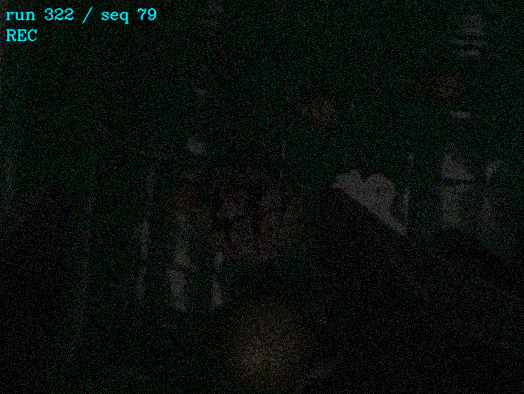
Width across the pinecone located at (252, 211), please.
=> roughly 3.6 cm
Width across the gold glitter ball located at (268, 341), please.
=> roughly 3.7 cm
